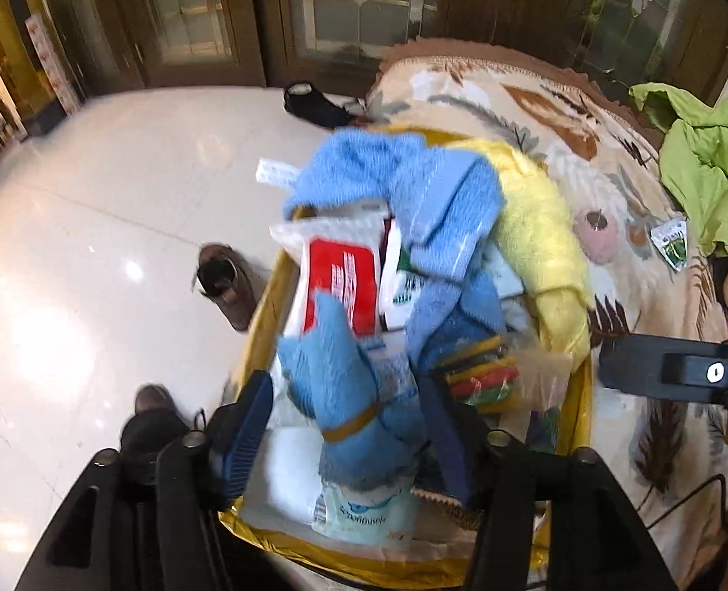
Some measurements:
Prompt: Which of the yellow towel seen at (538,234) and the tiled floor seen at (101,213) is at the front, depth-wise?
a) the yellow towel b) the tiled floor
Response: a

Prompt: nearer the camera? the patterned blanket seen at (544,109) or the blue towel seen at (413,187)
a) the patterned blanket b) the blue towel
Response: b

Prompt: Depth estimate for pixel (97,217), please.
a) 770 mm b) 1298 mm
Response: a

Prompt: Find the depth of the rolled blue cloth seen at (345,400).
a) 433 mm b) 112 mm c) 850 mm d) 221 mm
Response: b

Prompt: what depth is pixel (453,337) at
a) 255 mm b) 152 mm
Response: b

